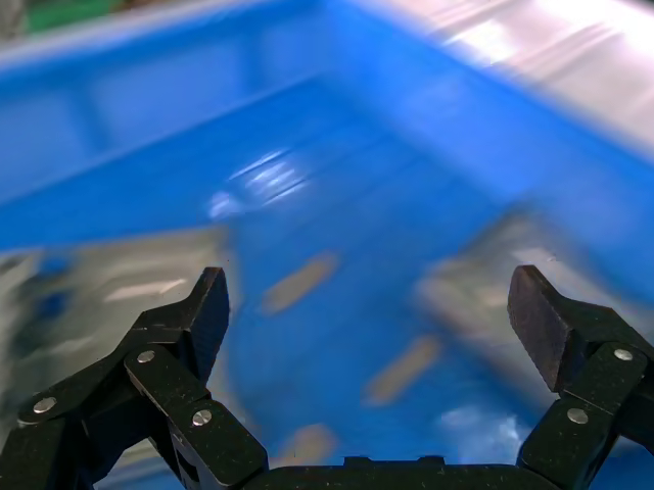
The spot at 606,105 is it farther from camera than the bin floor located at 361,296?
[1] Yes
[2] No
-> 1
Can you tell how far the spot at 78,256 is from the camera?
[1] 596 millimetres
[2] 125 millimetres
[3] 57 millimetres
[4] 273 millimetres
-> 4
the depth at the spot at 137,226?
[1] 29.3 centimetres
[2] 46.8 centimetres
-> 1
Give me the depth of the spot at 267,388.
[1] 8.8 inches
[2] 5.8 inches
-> 1
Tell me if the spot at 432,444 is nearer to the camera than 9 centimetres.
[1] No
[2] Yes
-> 1
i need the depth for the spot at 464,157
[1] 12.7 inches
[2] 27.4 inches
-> 1
